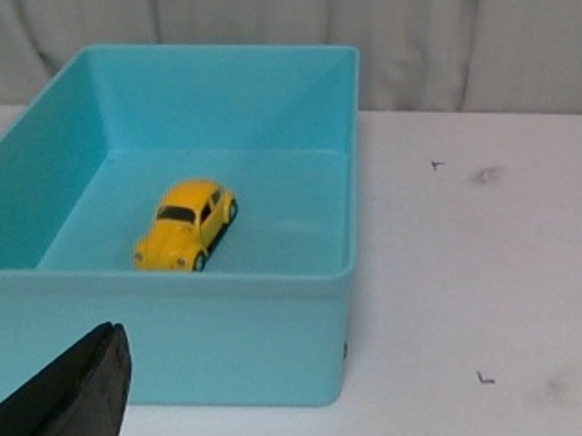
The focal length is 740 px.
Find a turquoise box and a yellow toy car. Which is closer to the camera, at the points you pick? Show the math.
Turquoise box: at (80, 200), depth ≈ 59.7 cm
Yellow toy car: at (194, 213), depth ≈ 50.0 cm
Comparison: 50.0 < 59.7
Closer to the camera: yellow toy car
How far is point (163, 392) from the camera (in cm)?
41.3
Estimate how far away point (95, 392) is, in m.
0.088
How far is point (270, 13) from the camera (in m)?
0.652
